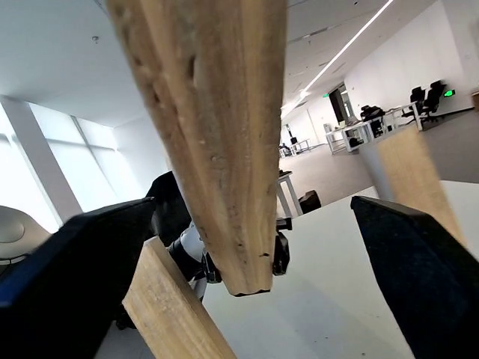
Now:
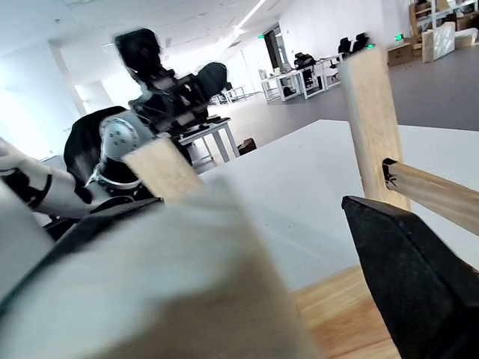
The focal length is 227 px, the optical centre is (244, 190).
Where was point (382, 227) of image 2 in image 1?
on the gripper
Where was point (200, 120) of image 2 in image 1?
moved
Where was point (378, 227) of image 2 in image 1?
on the gripper
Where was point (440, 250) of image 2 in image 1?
on the gripper
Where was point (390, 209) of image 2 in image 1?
on the gripper
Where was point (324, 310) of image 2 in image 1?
out of view
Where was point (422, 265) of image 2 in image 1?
on the gripper
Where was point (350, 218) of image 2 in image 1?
on the gripper
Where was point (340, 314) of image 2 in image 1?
out of view
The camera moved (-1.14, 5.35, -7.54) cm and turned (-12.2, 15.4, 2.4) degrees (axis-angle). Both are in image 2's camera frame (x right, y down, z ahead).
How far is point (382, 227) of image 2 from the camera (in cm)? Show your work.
Same point in image 1: it moves with the camera, so can't triangulate
Depth by eye: about 7.1 cm
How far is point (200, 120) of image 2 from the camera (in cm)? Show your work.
Same point in image 1: it moved, so can't triangulate
Depth by eye: about 26.8 cm
